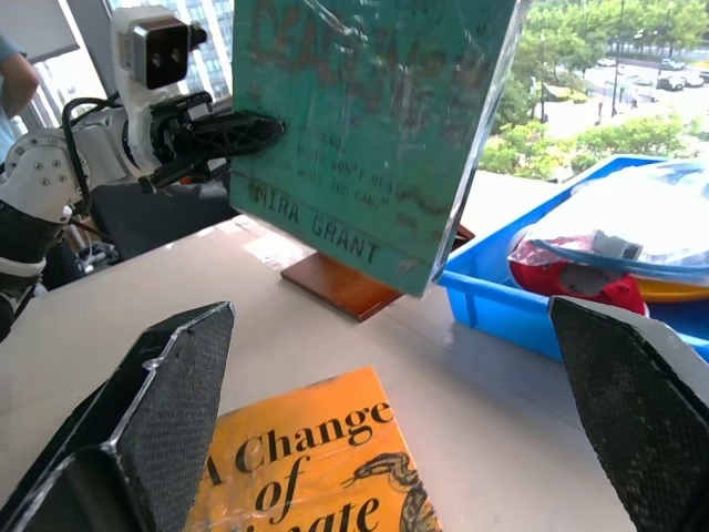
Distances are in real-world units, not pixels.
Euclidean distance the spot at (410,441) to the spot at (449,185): 0.189 m
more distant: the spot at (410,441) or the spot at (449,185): the spot at (410,441)
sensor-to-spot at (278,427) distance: 0.327 m
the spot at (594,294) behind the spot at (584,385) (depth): 0.243 m
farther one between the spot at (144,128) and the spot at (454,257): the spot at (454,257)
